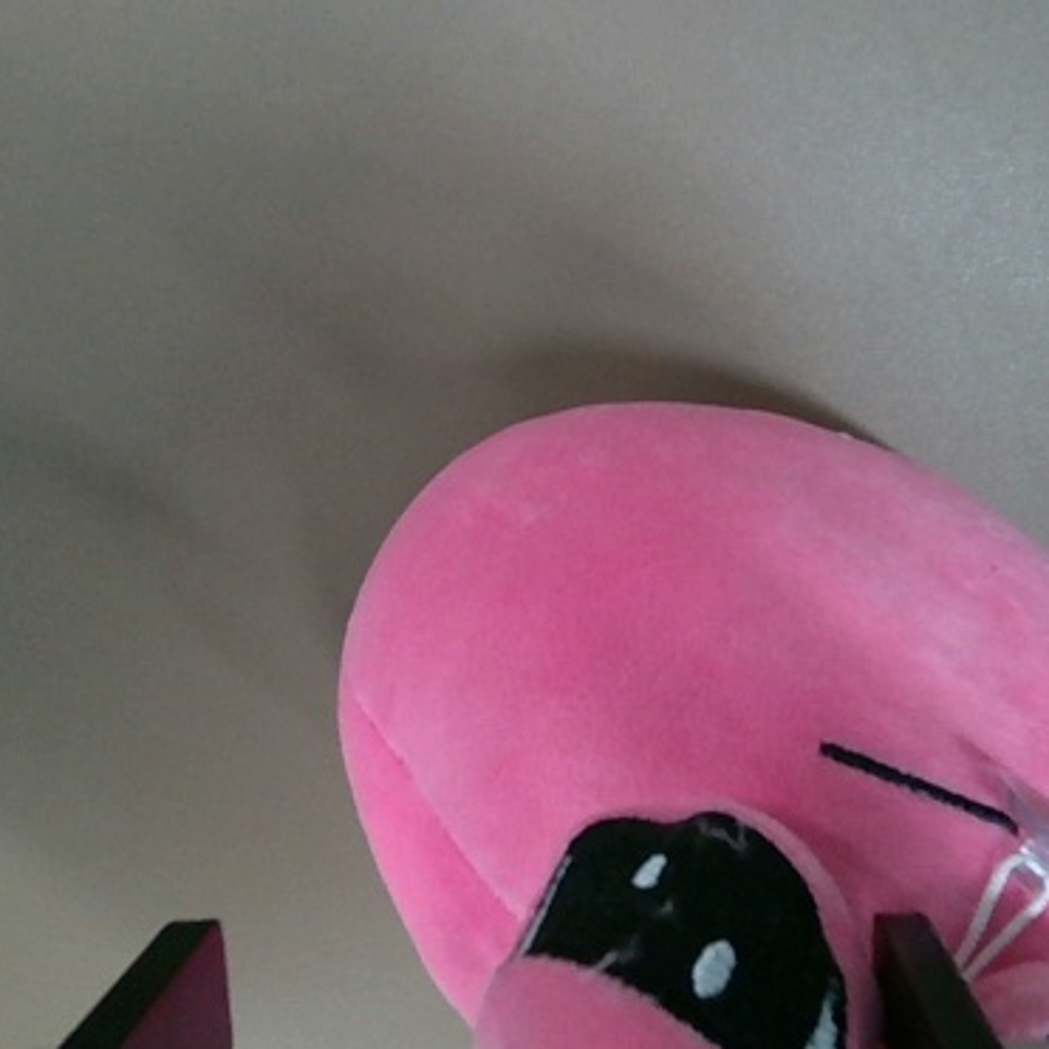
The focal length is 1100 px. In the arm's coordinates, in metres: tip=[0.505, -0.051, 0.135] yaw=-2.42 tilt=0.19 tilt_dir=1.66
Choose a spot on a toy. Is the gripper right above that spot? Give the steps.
Toy: at (713, 691)
Going straight down, the gripper lands at: (551, 937)
Gap right in the picture ≈ 0.023 m
Gap up in the picture ≈ 0.013 m
Picture right, in the arm's axes = (cos(yaw), sin(yaw)) = (cos(-2.42), sin(-2.42)) = (-0.751, -0.661)
Picture up, in the arm's axes = (-sin(yaw), cos(yaw)) = (0.661, -0.751)
Move = gap right × picture right + gap up × picture up = 0.023 × (-0.751, -0.661) + 0.013 × (0.661, -0.751) = (-0.009, -0.025) m
Target = tip + move = (0.505, -0.051) + (-0.009, -0.025) = (0.496, -0.076) m
Distance to move = √((-0.009)² + (-0.025)²) = 0.027 m
Lined up (within 0.02 m)? 0.027 ≥ 0.02, so no
